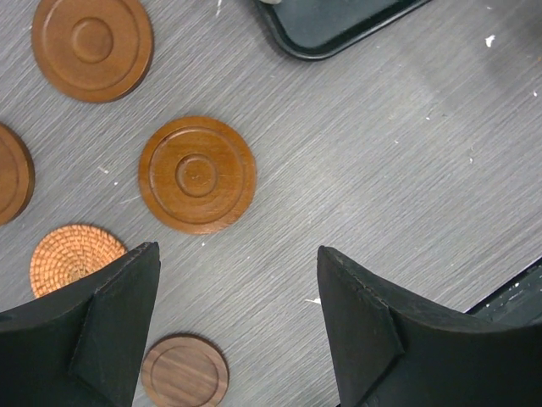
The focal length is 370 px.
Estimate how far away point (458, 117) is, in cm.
33.0
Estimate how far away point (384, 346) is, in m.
0.08
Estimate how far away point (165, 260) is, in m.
0.36
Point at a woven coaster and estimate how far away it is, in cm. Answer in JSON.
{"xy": [77, 249], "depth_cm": 35.8}
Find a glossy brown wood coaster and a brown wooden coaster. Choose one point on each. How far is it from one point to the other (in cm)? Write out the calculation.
Glossy brown wood coaster: at (196, 165), depth ≈ 34.0 cm
Brown wooden coaster: at (91, 34), depth ≈ 32.6 cm
Gap in the image plane ≈ 14.9 cm
Depth gap = 34.0 − 32.6 = 1.4 cm
Straight-line distance = √(gap in the image plane² + depth gap²) = √(14.9² + 1.4²) = 15.0 cm
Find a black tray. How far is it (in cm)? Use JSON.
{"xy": [316, 25], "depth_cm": 32.2}
